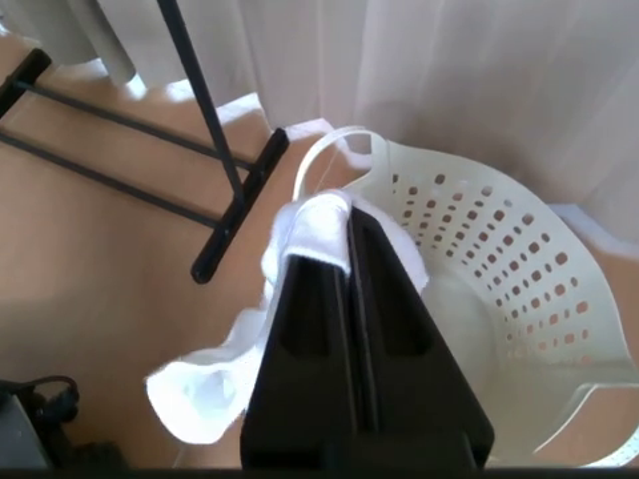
Query: which is deeper the spot at (21, 113) or the spot at (593, 181)
Result: spot at (21, 113)
Query: Which is the more distant of the spot at (394, 81) and the spot at (152, 95)?
Result: spot at (152, 95)
Query: Please give distance of the spot at (152, 95) from the spot at (394, 81). Report lengths in cm. No need to be exact. Digits only.
Result: 68
